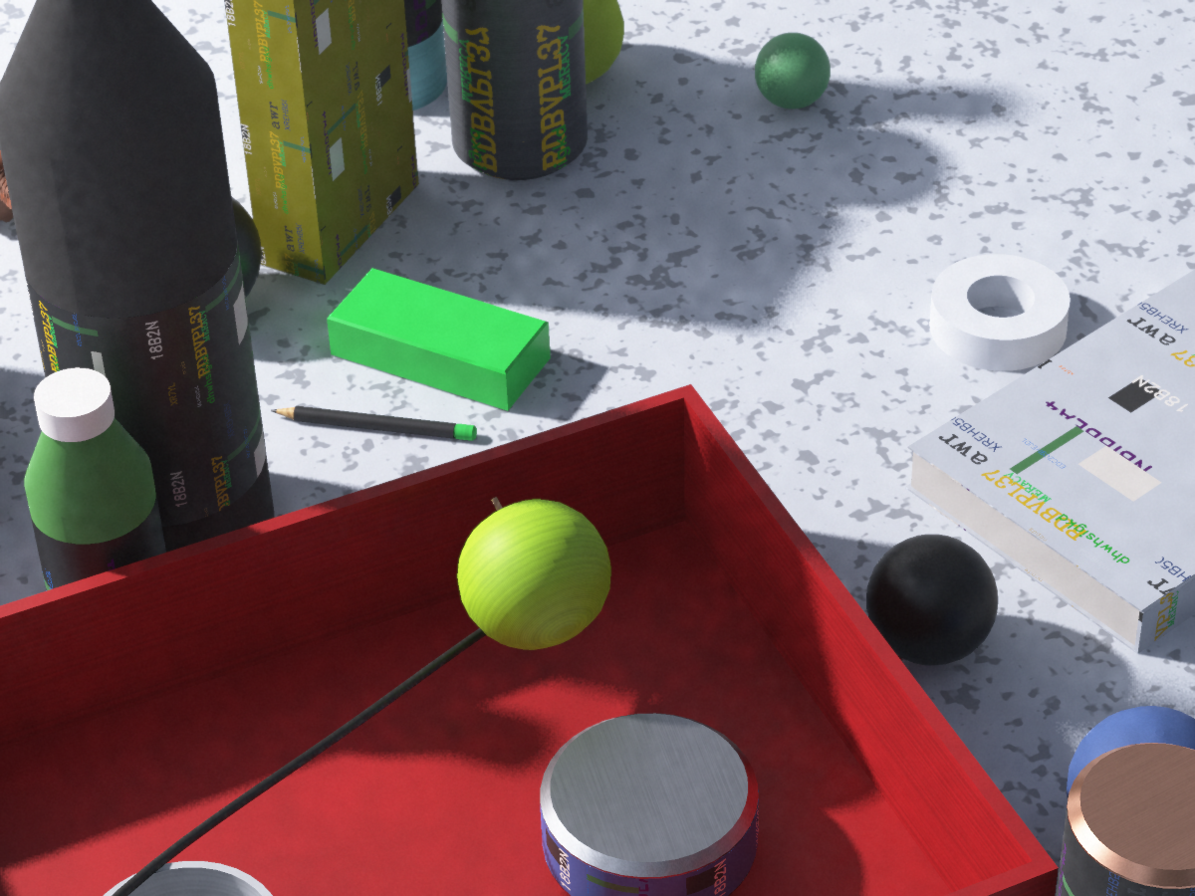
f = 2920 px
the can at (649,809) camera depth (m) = 1.1
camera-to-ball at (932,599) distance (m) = 1.2
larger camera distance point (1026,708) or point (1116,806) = point (1026,708)
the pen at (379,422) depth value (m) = 1.3
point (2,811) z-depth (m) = 1.2
